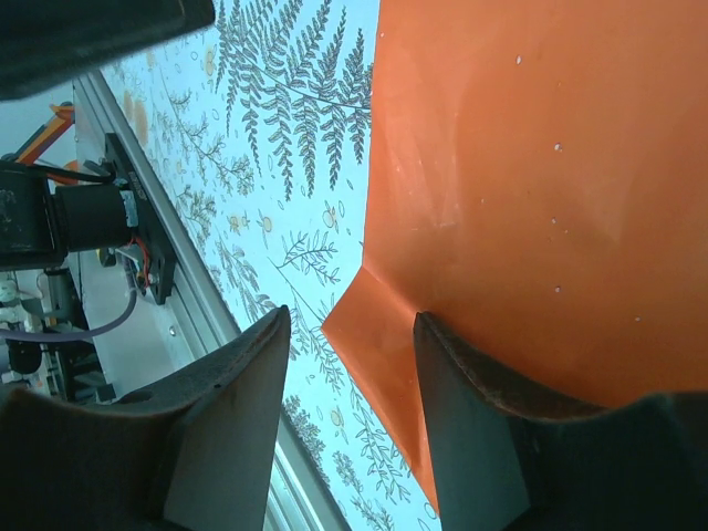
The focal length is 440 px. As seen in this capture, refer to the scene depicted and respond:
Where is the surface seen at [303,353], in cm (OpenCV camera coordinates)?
(-2.8, 4.7, 22.8)

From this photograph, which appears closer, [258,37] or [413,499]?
[413,499]

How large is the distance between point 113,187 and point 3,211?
9.0 cm

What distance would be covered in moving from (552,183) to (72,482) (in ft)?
0.365

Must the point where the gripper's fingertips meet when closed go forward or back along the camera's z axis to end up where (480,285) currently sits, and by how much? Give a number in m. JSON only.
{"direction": "back", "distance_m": 0.018}

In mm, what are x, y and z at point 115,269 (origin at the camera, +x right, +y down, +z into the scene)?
(-318, 7, 572)

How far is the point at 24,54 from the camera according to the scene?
0.288 feet

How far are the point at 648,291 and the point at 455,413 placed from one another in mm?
52

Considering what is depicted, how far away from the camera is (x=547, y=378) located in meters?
0.120

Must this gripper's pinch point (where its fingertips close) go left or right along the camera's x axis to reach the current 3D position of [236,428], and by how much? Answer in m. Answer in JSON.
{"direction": "left", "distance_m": 0.023}

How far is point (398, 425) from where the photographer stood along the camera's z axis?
6.39 inches

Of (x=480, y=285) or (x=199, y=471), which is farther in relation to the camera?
(x=480, y=285)

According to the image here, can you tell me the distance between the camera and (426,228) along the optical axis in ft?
0.469

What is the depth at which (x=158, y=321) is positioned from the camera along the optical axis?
443mm

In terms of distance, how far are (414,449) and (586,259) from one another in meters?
0.096

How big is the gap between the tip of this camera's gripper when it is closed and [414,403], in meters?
0.040

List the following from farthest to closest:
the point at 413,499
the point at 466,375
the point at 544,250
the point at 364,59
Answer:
1. the point at 413,499
2. the point at 364,59
3. the point at 544,250
4. the point at 466,375

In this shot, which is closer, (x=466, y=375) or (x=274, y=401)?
(x=466, y=375)

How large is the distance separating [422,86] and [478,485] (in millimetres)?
112

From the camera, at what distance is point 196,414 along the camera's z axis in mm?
66

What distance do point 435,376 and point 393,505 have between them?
106 millimetres

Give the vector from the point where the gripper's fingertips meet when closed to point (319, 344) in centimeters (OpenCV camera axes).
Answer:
(-1.7, 2.1, 6.6)

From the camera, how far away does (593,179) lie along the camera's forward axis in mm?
103

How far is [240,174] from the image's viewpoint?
0.251 metres

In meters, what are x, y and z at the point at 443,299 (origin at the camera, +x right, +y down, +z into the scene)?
(0.029, 0.012, 0.144)

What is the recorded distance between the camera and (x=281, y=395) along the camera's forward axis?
0.138 meters

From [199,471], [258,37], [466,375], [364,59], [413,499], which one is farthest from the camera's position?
[258,37]
